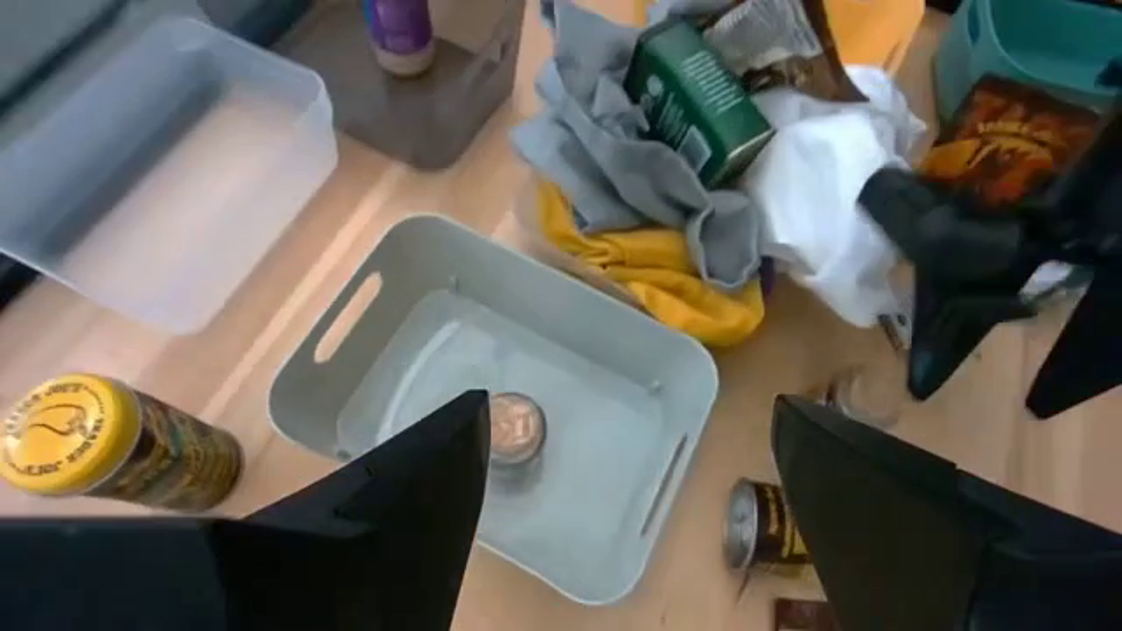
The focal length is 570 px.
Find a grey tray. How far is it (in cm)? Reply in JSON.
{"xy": [682, 379], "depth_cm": 32.2}
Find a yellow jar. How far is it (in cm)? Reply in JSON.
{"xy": [114, 451], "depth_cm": 22.9}
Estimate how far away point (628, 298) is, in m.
0.309
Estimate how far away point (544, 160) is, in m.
0.290
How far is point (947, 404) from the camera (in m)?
0.385
